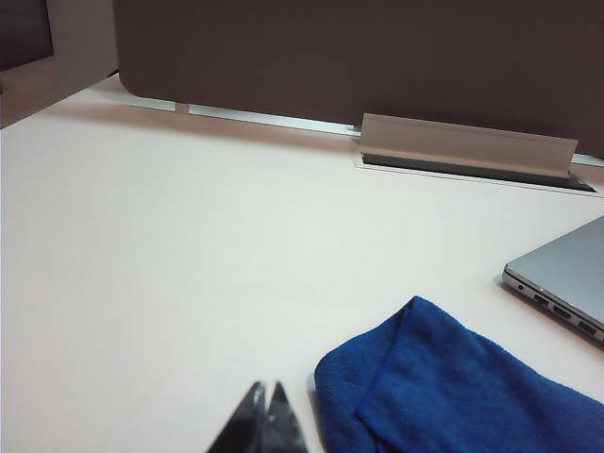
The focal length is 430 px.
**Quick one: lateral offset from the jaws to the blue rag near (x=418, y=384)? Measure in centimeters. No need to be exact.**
It's 8 centimeters to the right.

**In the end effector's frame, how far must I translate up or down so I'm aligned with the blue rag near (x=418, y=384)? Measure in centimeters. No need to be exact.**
It's 15 centimeters down.

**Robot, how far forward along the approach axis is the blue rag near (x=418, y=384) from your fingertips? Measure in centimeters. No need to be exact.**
Around 14 centimeters to go.

